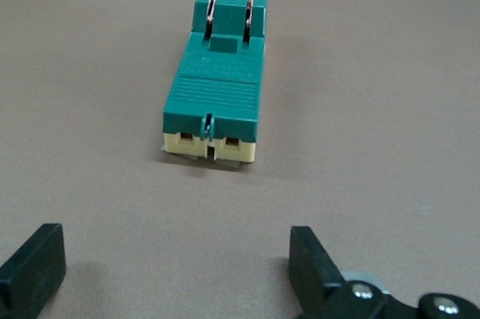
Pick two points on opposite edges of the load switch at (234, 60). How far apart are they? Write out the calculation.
Physical span ≈ 4.3 cm
Endpoints: (182, 55), (263, 63)
Apparent span = √((263 - 182)² + (63 - 55)²) = 81 px
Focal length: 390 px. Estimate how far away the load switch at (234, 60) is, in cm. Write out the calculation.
Depth = focal length · physical span / apparent span = 390 · 4.3 / 81 = 20.7 cm
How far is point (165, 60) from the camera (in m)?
0.255
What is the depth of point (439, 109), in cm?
21.8
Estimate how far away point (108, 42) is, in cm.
27.2
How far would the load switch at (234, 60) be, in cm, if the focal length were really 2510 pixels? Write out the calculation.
Depth = focal length · physical span / apparent span = 2510 · 4.3 / 81 = 133.2 cm
